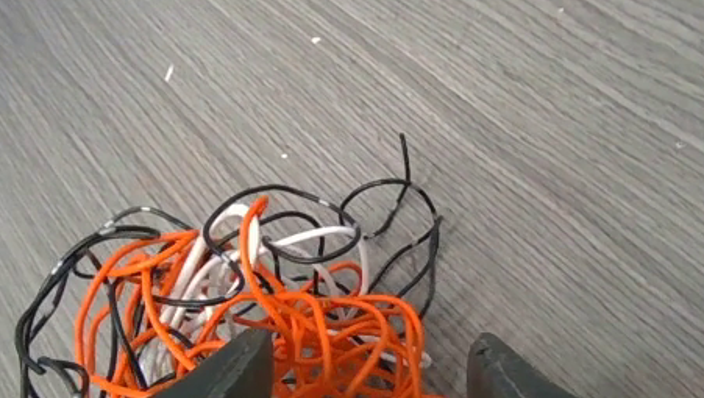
**Question:** What's the distance from my viewpoint to pixel [508, 72]? No need to be exact.
**Answer:** Estimated at 214 millimeters.

**Question:** Which is farther from the spot the photo was taken from, pixel [125, 323] or pixel [689, 317]?
**Answer:** My answer is pixel [125, 323].

**Question:** From where the camera sits, does pixel [559, 250] lie nearer than pixel [81, 7]?
**Answer:** yes

